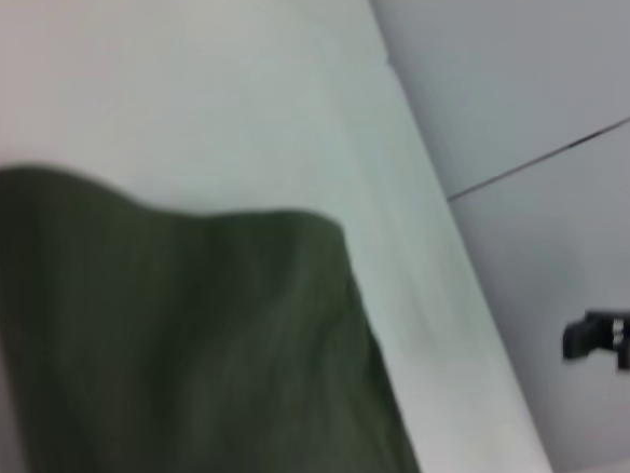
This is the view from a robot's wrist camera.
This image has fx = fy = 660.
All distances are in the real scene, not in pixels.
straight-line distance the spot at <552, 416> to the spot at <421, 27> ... 0.549 m
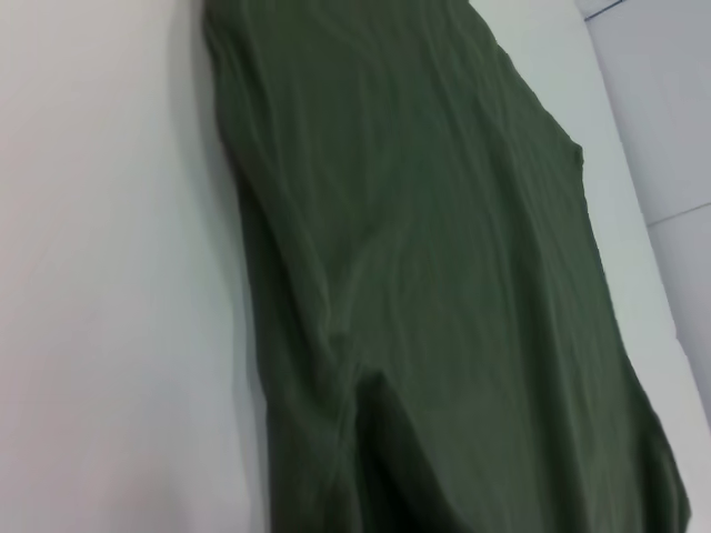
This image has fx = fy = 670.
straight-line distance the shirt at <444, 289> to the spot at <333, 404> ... 0.154 m
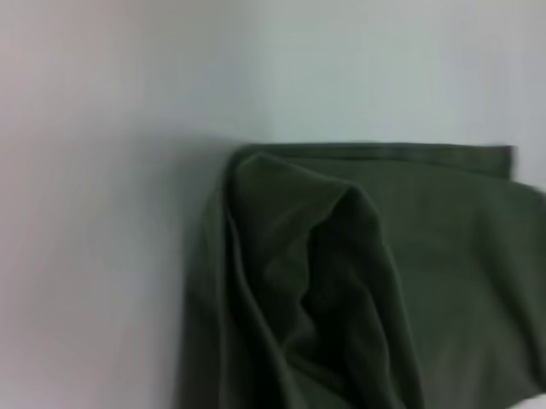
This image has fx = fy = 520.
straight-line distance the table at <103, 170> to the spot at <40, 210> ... 0.034 m
